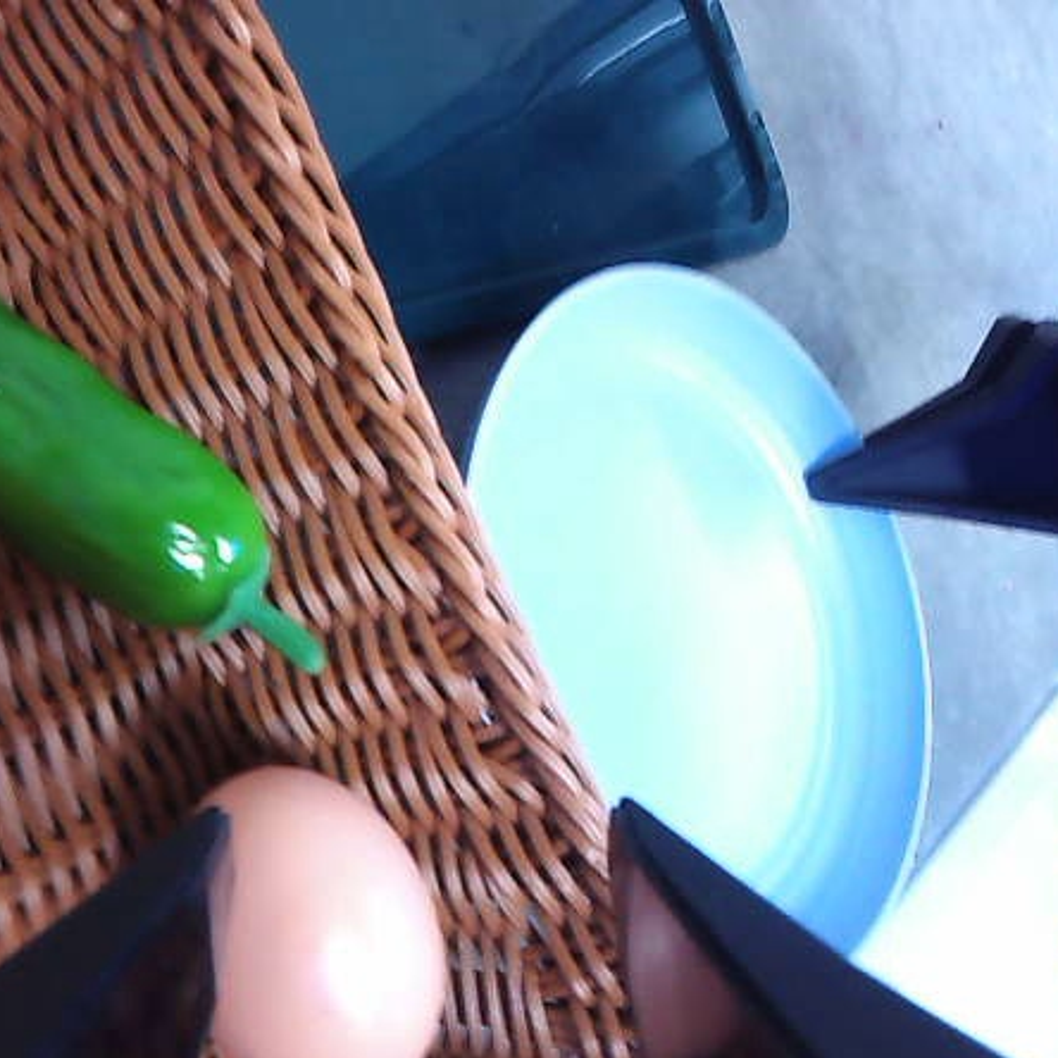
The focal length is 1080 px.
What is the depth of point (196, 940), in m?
0.107
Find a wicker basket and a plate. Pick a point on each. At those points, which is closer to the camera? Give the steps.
Wicker basket: pixel (115, 160), depth ≈ 20.0 cm
Plate: pixel (725, 620), depth ≈ 33.5 cm
Comparison: 20.0 < 33.5
Closer to the camera: wicker basket
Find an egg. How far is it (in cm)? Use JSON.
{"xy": [322, 916], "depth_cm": 17.7}
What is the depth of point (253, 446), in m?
0.203
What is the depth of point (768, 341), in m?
0.353
